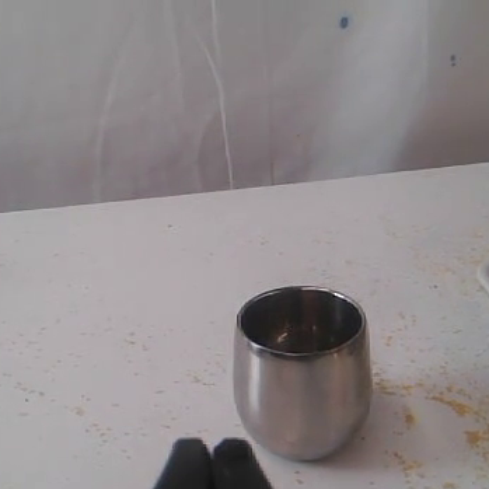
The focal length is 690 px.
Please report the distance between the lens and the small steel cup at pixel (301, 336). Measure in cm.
39 cm
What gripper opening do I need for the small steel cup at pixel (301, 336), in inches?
3 in
